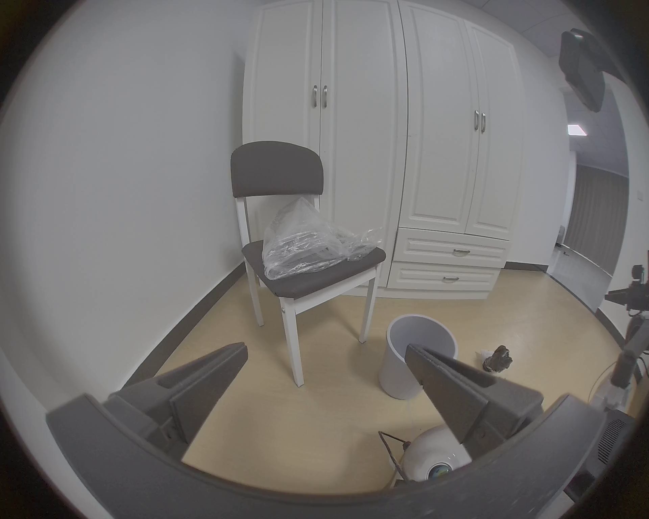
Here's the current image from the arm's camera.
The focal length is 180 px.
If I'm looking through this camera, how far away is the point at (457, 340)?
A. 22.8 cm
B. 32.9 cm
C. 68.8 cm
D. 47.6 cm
C. 68.8 cm
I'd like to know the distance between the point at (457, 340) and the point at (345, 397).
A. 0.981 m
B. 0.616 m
B. 0.616 m
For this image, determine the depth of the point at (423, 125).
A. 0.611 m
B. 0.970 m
A. 0.611 m
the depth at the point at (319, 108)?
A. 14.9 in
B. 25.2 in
B. 25.2 in
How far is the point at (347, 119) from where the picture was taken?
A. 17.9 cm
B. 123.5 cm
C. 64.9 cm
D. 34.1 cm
C. 64.9 cm
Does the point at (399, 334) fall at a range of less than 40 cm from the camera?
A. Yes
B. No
B. No
